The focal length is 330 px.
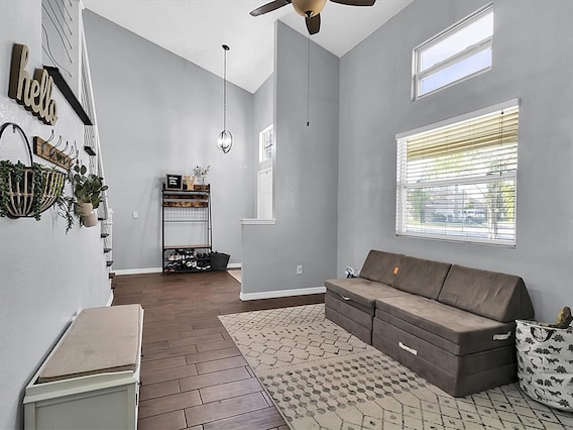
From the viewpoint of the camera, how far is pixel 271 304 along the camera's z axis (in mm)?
4418

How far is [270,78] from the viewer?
254 inches

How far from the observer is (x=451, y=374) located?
2287mm

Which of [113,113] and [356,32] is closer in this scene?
[356,32]

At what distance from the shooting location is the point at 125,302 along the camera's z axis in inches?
171

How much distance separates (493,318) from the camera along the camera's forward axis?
2.52 meters

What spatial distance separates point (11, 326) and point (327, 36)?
16.1 ft

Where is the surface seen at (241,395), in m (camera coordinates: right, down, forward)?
(-0.31, 1.25, 2.26)

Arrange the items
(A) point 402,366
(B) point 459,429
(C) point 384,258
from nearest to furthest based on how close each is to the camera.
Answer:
(B) point 459,429 < (A) point 402,366 < (C) point 384,258

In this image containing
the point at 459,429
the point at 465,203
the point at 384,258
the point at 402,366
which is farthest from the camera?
the point at 384,258

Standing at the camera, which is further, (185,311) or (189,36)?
(189,36)

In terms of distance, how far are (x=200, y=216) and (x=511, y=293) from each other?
5.61 metres

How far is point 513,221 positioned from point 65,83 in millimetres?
3351

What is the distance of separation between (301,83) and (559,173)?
134 inches

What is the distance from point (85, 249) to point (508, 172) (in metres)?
3.53

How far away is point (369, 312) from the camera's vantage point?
3116 mm

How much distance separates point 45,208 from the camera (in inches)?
51.6

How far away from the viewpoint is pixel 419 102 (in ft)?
12.0

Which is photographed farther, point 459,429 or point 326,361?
point 326,361

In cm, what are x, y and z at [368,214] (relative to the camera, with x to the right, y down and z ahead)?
(110, -1, 444)

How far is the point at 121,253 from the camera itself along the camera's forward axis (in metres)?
6.17

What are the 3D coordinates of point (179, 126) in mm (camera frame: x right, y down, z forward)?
(-2202, -1806, 6608)

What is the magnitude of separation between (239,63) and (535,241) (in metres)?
5.60
